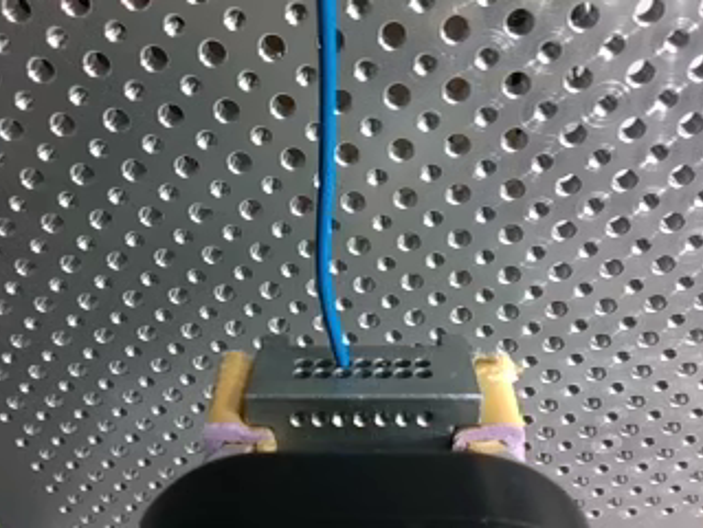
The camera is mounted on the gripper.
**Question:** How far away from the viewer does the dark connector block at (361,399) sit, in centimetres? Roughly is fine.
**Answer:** 11 centimetres.

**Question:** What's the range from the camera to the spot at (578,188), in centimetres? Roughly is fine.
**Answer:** 25 centimetres.

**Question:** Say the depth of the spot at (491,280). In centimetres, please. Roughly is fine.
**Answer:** 27 centimetres.

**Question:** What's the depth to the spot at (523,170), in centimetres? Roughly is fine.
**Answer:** 24 centimetres.

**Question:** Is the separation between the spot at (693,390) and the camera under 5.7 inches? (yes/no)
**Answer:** No.

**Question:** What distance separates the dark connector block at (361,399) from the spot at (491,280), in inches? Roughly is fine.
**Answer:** 7 inches.

